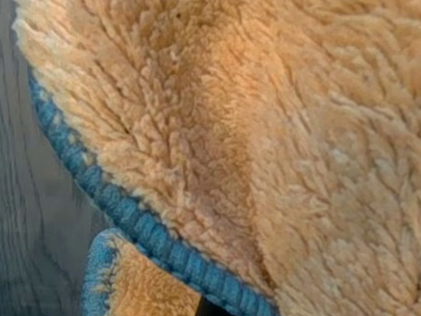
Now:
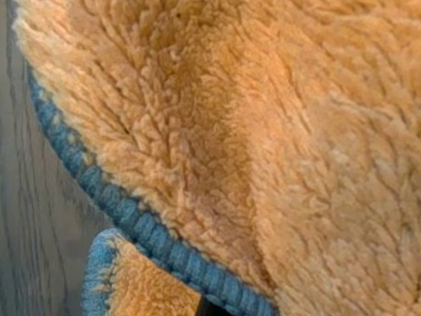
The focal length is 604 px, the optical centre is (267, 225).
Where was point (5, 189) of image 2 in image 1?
out of view
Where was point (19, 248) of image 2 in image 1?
out of view
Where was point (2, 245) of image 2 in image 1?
out of view
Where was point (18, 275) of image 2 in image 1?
out of view
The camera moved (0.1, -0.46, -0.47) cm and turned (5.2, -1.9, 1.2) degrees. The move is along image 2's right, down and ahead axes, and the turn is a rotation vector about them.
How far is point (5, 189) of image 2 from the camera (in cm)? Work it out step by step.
Match in image 1: out of view, so can't triangulate
Estimated depth ≈ 45.4 cm
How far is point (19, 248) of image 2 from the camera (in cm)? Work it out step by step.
Match in image 1: out of view, so can't triangulate
Estimated depth ≈ 47.5 cm
